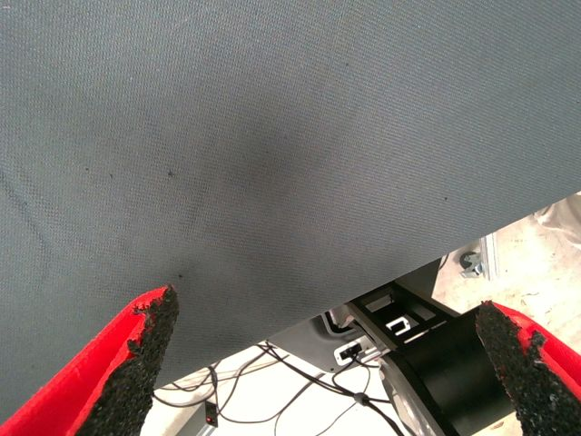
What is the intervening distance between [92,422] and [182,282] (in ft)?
0.24

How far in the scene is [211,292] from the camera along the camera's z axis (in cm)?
13.6

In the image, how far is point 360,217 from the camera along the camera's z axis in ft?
0.47

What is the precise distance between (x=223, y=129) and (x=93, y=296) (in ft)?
0.25

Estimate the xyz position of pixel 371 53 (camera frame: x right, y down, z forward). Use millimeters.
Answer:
(26, -59, 122)

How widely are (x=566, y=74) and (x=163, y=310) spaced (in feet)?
0.58

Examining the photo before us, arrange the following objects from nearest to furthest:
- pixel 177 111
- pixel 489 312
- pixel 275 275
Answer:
pixel 489 312 → pixel 177 111 → pixel 275 275

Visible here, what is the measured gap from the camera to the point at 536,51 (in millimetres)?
139

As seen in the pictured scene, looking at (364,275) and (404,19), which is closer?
(404,19)

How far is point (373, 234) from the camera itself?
14.7 centimetres

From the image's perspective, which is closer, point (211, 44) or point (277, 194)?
point (211, 44)

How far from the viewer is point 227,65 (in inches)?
4.40

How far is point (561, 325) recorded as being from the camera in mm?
1513

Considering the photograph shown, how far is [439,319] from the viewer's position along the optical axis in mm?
531

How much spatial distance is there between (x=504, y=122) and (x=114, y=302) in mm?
169

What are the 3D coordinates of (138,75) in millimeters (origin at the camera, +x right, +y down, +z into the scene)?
(-48, -44, 106)

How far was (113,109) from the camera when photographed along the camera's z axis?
107 mm

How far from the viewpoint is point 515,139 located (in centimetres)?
15.0

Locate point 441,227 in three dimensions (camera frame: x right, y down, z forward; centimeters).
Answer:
(6.4, 0.3, 15.5)

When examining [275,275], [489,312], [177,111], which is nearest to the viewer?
[489,312]

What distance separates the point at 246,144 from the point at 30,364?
0.365ft

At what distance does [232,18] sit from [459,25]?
0.269ft

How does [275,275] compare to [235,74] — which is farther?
[275,275]
